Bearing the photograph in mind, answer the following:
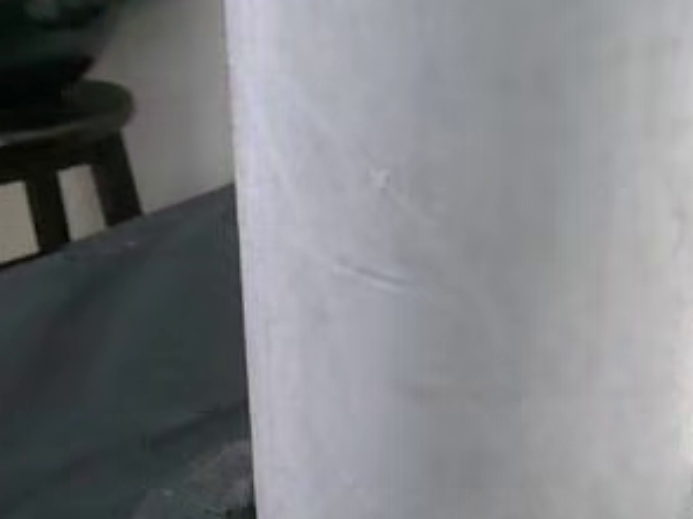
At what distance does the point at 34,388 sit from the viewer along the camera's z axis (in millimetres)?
294

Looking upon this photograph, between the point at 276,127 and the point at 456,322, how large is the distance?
0.02 meters

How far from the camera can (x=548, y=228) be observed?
0.05 m

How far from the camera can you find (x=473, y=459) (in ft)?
0.18

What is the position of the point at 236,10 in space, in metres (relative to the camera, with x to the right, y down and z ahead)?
(-0.007, -0.015, 0.061)

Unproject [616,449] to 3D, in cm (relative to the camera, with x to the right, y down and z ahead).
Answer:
(1.7, 1.2, 5.7)

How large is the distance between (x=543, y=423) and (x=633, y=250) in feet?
0.04

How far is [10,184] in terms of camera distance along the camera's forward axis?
94.7cm

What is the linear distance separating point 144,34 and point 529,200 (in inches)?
35.87

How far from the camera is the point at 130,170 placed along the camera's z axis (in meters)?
0.95

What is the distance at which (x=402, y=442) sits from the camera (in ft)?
0.19

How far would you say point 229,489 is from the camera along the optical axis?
77mm

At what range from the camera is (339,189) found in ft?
0.18

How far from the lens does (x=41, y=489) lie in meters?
0.25

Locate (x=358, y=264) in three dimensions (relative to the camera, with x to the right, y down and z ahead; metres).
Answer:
(0.001, 0.000, 0.057)
